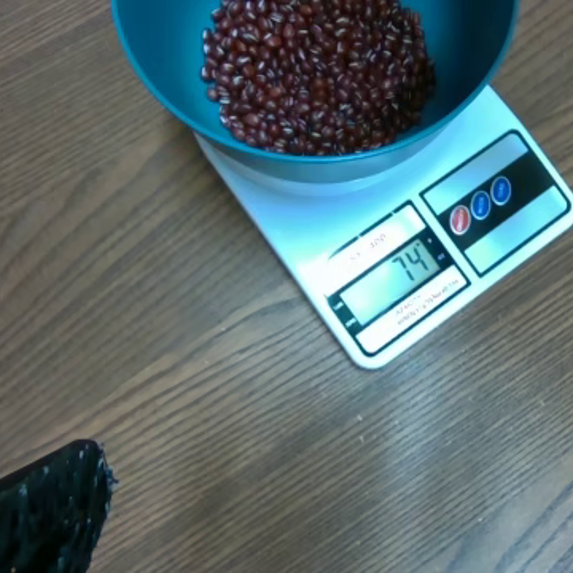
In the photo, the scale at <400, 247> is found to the right of the gripper.
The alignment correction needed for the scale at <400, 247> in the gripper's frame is 1 inch right and 1 inch down.
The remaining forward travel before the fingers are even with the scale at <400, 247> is 7 inches.
